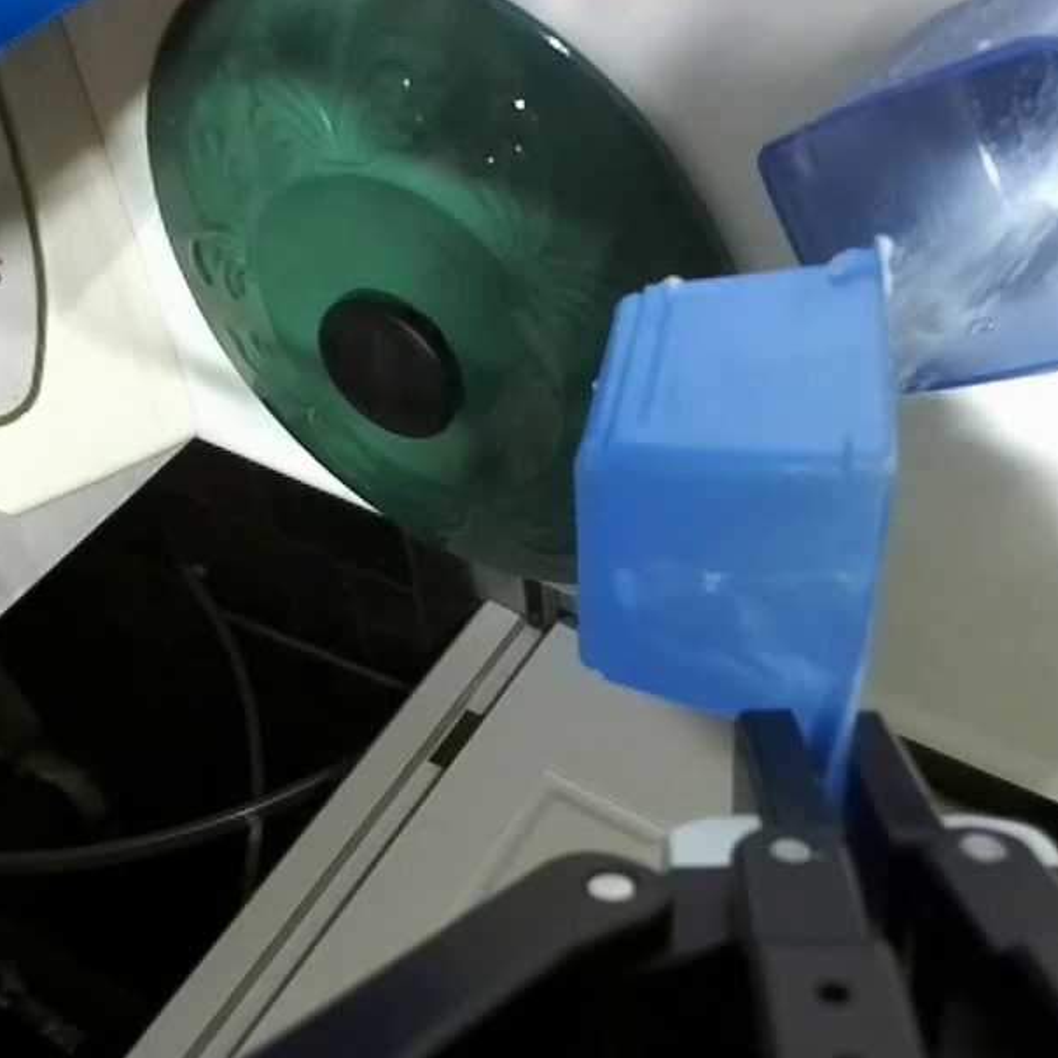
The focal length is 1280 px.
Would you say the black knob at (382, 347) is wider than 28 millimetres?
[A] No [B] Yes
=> B
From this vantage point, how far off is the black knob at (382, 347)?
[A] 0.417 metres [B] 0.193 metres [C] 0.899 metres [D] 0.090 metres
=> A
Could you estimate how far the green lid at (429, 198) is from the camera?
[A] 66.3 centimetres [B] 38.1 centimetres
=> B
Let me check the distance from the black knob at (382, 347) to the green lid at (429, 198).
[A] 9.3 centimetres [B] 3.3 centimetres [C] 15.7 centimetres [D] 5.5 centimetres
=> D
